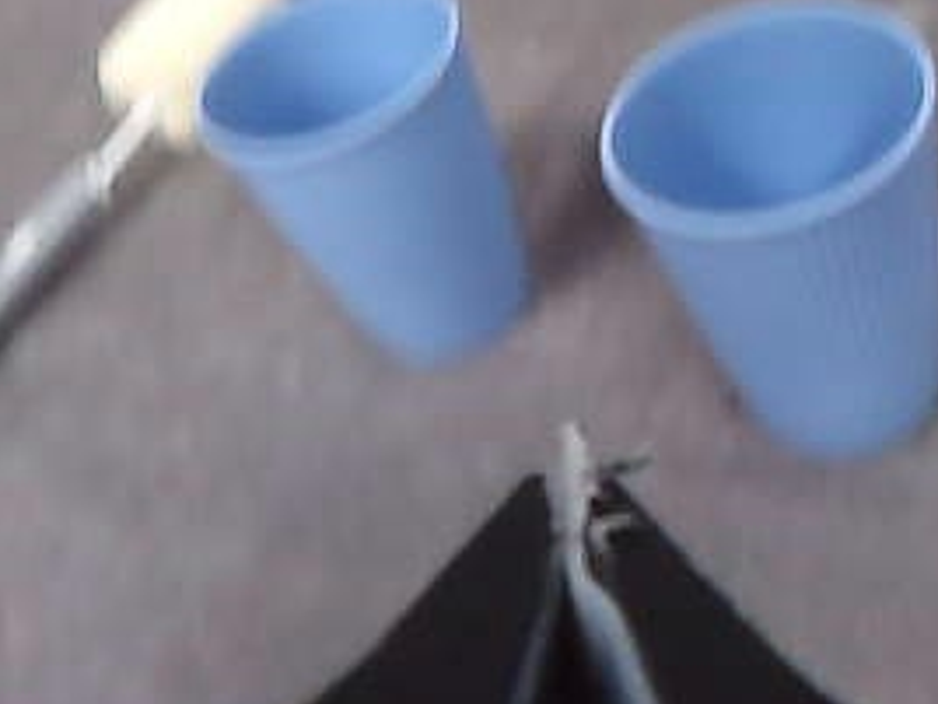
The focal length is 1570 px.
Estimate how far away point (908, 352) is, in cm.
40.4
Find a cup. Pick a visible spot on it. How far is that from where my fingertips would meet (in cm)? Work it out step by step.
Where the fingertips would meet: at (572, 516), depth ≈ 13.4 cm
Cup: at (768, 145), depth ≈ 42.9 cm
Ahead = object depth − fingertip depth = 42.9 − 13.4 = 29.5 cm
Right of the fingertips ≈ 5.3 cm
Down from the fingertips ≈ -4.4 cm
Straight-line distance = √(ahead² + right² + down²) = √(29.5² + 5.3² + (-4.4)²) = 30.3 cm
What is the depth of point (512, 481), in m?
0.461
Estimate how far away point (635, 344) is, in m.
0.484
